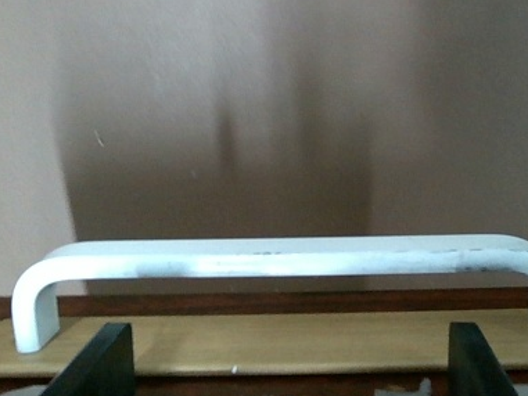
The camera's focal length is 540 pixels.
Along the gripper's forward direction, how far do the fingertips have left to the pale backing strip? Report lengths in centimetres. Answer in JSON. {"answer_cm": 0.6}
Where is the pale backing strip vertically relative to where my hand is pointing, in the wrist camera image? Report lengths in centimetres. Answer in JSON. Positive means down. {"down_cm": 0.5}
